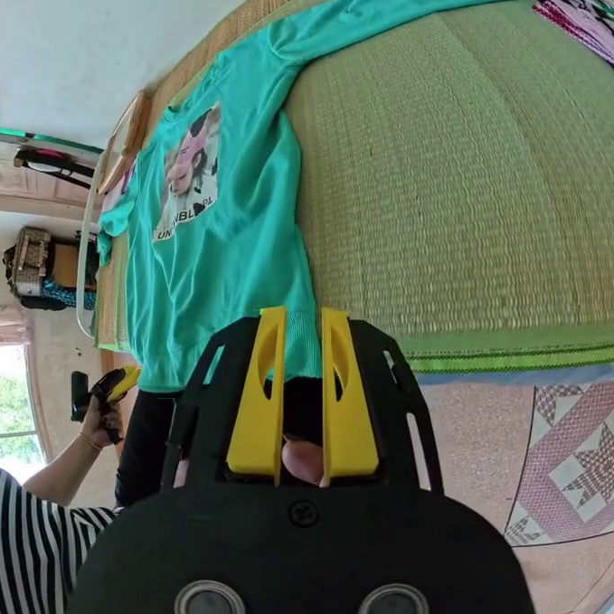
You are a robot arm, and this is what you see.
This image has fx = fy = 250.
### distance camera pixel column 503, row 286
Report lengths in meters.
0.175 m, roughly.

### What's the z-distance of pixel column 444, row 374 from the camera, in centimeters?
Looks like 20.7 cm.

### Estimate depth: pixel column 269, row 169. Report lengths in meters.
Roughly 0.312 m.

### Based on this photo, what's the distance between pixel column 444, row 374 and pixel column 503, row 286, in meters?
They're about 0.094 m apart.

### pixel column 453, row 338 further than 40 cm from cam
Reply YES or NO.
NO.

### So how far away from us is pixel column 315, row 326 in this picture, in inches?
Somewhere near 10.3 in.

